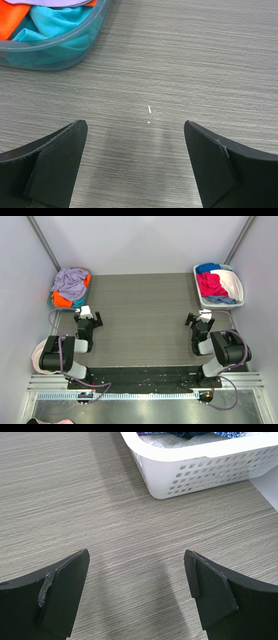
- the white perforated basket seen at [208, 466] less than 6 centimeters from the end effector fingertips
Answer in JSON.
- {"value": false}
